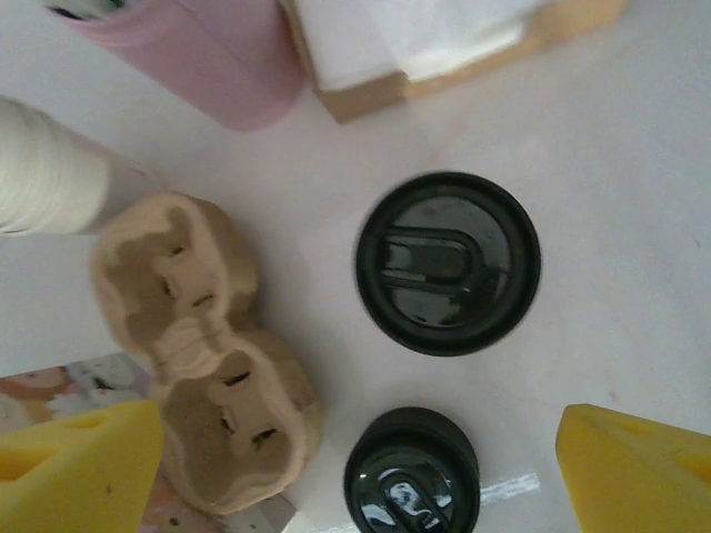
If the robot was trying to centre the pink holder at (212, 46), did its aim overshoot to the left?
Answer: No.
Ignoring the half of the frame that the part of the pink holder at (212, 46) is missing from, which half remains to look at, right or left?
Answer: Left.
